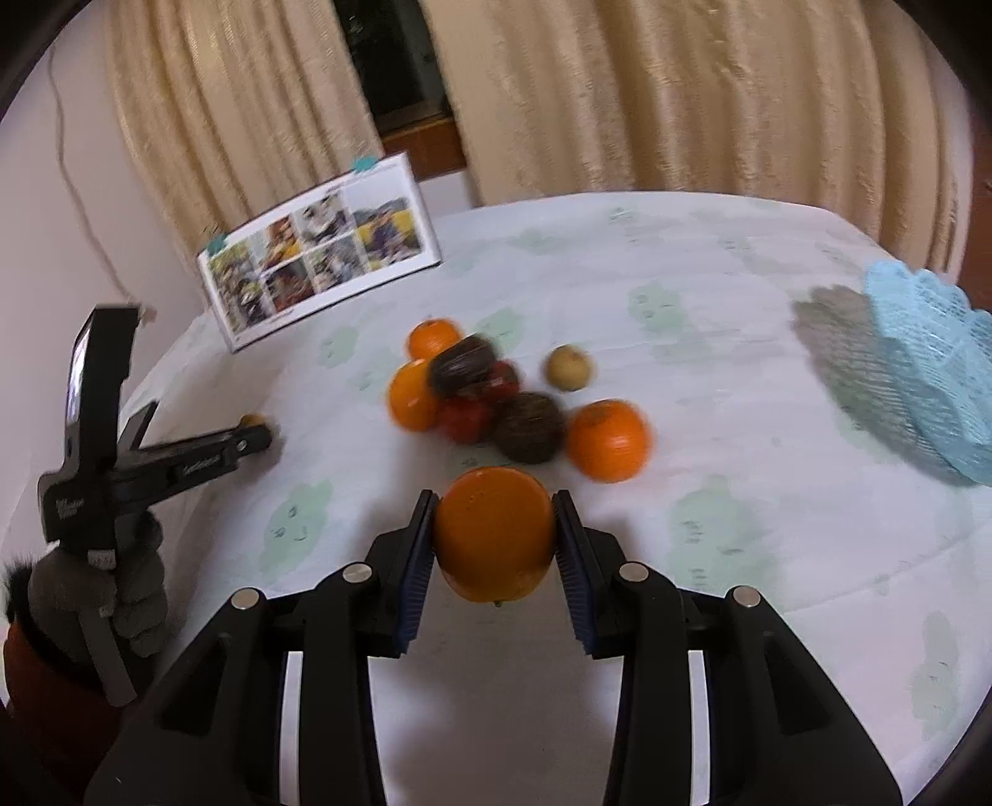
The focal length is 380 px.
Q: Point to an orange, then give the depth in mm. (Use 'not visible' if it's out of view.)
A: (493,540), 98 millimetres
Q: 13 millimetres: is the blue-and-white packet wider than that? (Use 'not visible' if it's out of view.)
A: not visible
